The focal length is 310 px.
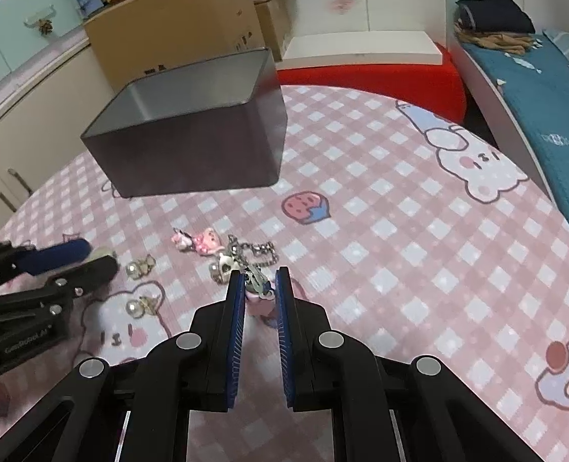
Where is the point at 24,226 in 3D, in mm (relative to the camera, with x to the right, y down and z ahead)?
(-287, 1, 260)

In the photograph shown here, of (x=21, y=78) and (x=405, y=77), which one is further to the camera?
(x=405, y=77)

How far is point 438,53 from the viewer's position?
96.1 centimetres

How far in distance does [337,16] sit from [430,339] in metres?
1.480

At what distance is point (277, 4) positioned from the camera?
1.028 m

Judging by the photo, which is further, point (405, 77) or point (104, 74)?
point (405, 77)

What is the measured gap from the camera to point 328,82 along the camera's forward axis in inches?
43.76

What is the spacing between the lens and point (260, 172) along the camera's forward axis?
0.211m

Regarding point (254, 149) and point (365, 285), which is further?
point (254, 149)

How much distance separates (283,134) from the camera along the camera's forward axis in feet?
0.803

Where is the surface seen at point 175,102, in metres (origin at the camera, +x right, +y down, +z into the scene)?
(-0.103, -0.122, 0.268)

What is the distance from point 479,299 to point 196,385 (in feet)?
0.476

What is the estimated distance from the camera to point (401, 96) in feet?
3.596

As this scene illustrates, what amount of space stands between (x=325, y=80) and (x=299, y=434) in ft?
3.953

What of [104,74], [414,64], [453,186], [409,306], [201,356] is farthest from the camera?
[414,64]

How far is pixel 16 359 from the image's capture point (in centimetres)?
9.8

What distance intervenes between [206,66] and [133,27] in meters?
0.694

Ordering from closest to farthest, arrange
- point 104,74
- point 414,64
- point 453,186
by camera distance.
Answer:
point 453,186, point 104,74, point 414,64

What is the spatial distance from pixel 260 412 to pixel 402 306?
8.7cm

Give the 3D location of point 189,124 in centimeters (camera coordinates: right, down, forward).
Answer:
(-5.9, -6.6, 18.1)

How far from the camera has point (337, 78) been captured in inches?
42.97

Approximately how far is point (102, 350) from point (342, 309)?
0.146 meters

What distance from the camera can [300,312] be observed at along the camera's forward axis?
93 mm
